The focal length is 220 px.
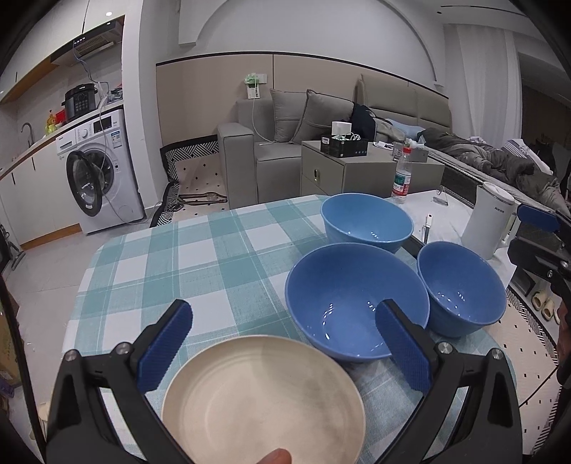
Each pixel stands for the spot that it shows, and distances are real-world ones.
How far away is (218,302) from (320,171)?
817 millimetres

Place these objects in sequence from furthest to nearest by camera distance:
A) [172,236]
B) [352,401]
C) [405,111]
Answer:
[405,111], [172,236], [352,401]

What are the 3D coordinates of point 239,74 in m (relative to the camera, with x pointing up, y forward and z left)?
(1.418, 1.500, 0.386)

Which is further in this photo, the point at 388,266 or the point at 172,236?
the point at 172,236

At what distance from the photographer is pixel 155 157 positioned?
55.50 inches

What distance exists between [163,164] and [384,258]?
1.93 metres

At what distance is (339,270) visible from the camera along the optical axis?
0.29m

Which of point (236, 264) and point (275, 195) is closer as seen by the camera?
point (236, 264)

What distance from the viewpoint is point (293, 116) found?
5.150ft

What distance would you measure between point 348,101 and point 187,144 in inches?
55.90

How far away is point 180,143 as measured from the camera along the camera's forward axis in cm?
166.7

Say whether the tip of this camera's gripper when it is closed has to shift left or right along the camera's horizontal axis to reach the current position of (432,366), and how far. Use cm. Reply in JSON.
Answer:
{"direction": "right", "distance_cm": 5.3}

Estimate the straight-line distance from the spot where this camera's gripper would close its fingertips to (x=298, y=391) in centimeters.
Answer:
15.5

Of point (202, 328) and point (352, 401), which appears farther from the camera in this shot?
point (202, 328)

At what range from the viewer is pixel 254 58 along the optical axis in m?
1.45

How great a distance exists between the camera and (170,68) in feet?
4.14

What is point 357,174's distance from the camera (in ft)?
2.63

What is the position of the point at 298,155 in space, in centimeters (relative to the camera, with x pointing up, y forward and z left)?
(53.5, 136.2, -9.8)

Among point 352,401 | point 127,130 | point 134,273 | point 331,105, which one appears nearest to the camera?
point 352,401

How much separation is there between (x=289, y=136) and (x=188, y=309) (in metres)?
1.78

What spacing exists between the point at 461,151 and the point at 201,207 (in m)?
2.13

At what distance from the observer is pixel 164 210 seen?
145.9 cm

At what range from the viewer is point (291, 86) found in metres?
1.70

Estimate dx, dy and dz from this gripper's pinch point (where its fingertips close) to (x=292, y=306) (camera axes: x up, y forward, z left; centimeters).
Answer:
(-3.5, 8.3, -0.9)

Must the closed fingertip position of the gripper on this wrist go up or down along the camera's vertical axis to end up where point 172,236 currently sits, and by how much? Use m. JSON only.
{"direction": "up", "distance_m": 0.037}

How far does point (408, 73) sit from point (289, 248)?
10.033 feet

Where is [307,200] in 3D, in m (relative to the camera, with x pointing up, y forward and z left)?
(0.102, 0.596, -0.065)
